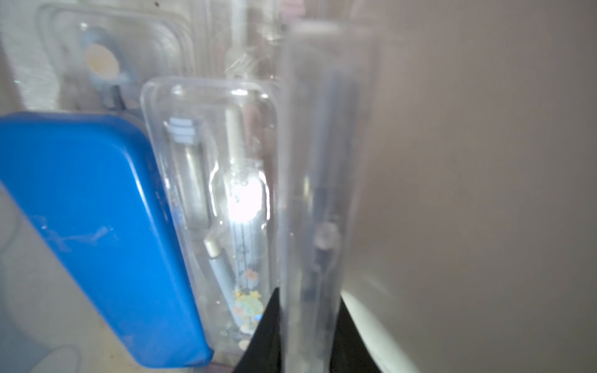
Straight-line distance, the blue case at (96, 225) to point (84, 140): 3.5 centimetres.
From the lens, the blue case at (96, 225) is about 8.9 centimetres away.
The camera is separated from point (109, 120) by 7.9 centimetres.
By my estimate, point (146, 338) is 12.5 centimetres from the camera.
Straight-line distance, point (124, 326) to point (109, 120): 11.0 centimetres.
Between point (325, 307) and point (124, 326), the more distant from the lens is point (124, 326).
